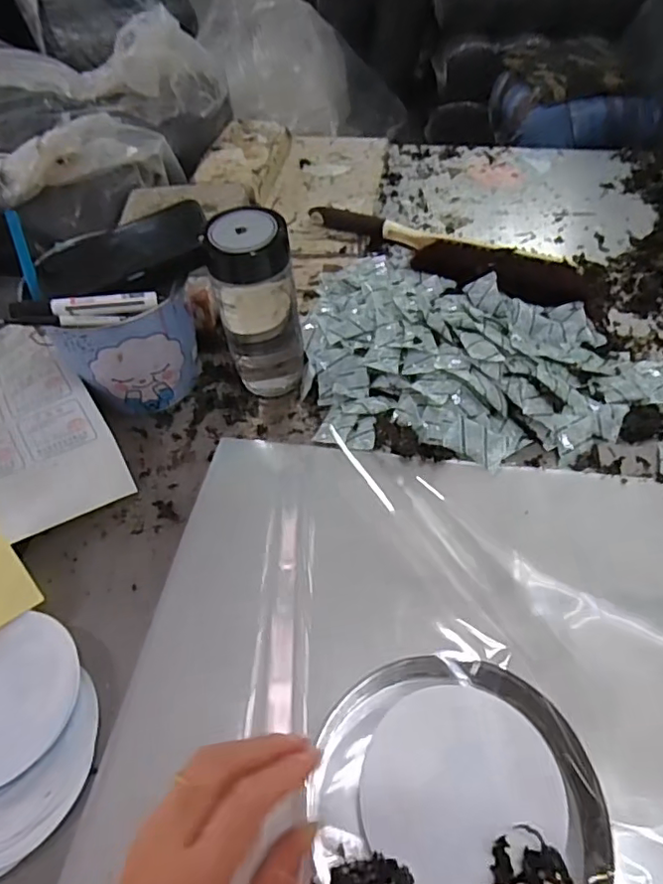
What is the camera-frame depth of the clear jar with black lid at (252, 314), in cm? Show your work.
Edges: (242, 207), (267, 398)
Actual span across the view ≈ 18.5 cm
Apparent span = √((267 - 242)² + (398 - 207)²) = 193 px
Focal length ≈ 560 px
Distance from the camera = focal length × actual span / apparent span = 560 × 18.5 / 193 = 53.7 cm
